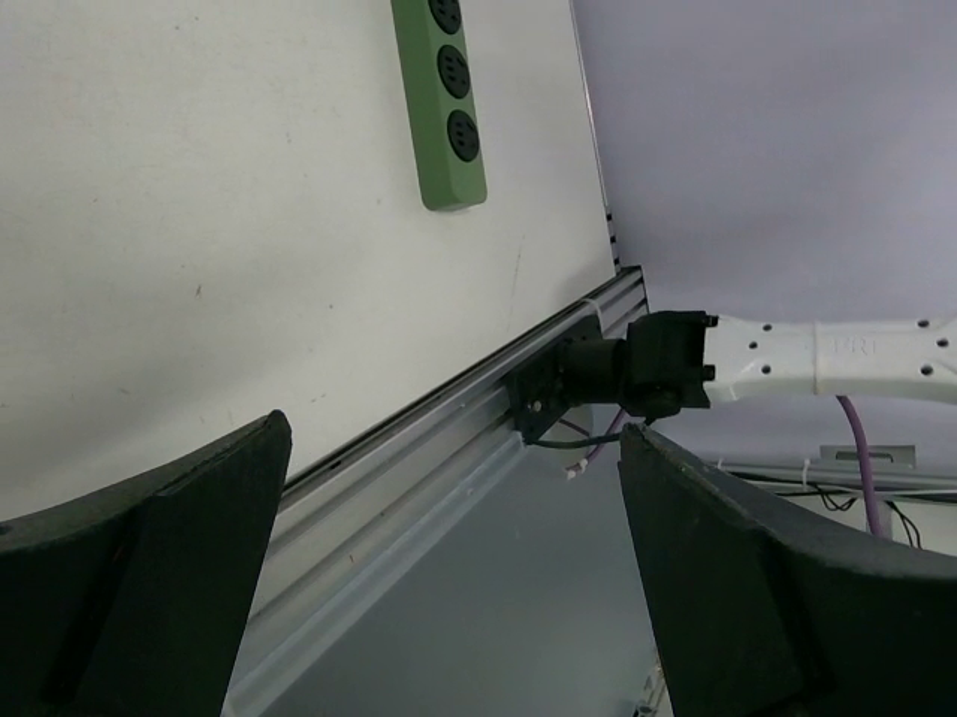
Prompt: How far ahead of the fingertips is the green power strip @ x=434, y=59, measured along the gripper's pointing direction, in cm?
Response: ~33.4 cm

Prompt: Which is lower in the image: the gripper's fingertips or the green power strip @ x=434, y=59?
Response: the gripper's fingertips

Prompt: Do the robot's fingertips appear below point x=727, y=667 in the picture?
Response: no

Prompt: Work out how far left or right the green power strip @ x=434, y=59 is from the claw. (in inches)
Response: left: 1.1 in

